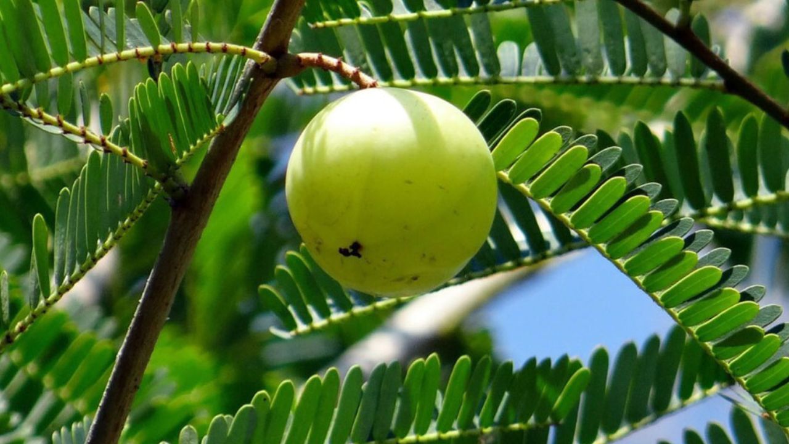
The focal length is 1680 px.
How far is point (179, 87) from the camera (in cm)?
24.7
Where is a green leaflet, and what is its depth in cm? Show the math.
Position in the image: (40, 259)
Edges: (37, 304), (39, 214)
Span in pixels = sqrt((39 - 37)^2 + (304 - 214)^2) = 90 px
Real span ≈ 1.3 cm
Distance from the camera = focal length * real span / span in pixels = 1680 * 1.3 / 90 = 24.3 cm
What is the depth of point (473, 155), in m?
0.23
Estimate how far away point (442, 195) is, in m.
0.23
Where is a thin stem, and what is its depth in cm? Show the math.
Position in the image: (529, 81)
Edges: (299, 87), (719, 81)
Span in pixels = sqrt((719 - 299)^2 + (87 - 81)^2) = 420 px
Real span ≈ 7.7 cm
Distance from the camera = focal length * real span / span in pixels = 1680 * 7.7 / 420 = 30.8 cm
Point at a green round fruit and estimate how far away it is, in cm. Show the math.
Position in the image: (391, 191)
Edges: (301, 134), (479, 245)
Span in pixels = sqrt((479 - 301)^2 + (245 - 134)^2) = 210 px
Real span ≈ 2.9 cm
Distance from the camera = focal length * real span / span in pixels = 1680 * 2.9 / 210 = 23.2 cm
